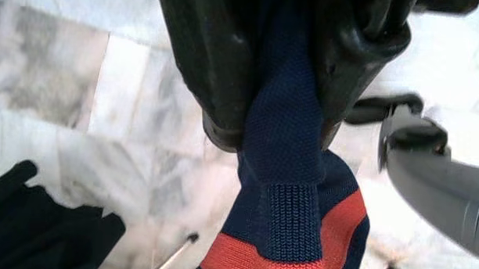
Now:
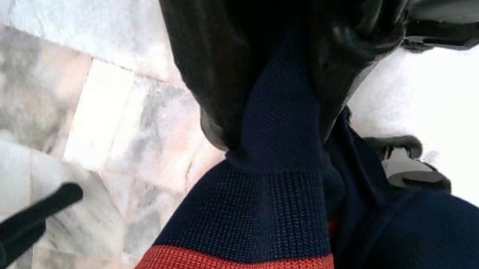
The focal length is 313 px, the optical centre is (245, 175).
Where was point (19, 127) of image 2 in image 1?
[44, 105]
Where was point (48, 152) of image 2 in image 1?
[73, 127]
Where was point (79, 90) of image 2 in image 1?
[98, 66]
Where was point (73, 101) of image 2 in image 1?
[93, 77]
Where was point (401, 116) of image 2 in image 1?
[404, 74]
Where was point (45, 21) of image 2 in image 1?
[60, 0]
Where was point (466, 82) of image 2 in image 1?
[464, 40]
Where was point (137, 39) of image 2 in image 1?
[151, 13]
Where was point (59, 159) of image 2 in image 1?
[83, 133]
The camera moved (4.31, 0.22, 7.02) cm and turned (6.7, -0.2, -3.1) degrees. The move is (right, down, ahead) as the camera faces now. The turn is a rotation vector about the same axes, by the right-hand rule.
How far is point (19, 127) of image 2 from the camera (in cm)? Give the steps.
In image 1: (44, 105)
Lens distortion: small
With the camera's turn undone = (44, 105) rotated by (-6.7, 0.2, 3.1) degrees = (53, 132)
Shift in x = 53 − 19 = 34 px
Pixels from centre = 53 − 245 = -192 px
Depth = (focal length × move right − pixels from centre × move ahead) / shift = (313 × 4.31 − (-192) × 7.02) / 34 = (1349.03 − (-1347.84)) / 34 = 2696.87 / 34 = 79.3 cm
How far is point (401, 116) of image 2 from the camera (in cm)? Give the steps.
In image 1: (404, 74)
Lens distortion: small
With the camera's turn undone = (404, 74) rotated by (-6.7, 0.2, 3.1) degrees = (405, 121)
Shift in y = 121 − 116 = 5 px, too small to triangulate
Estimated depth ≈ 65.1 cm
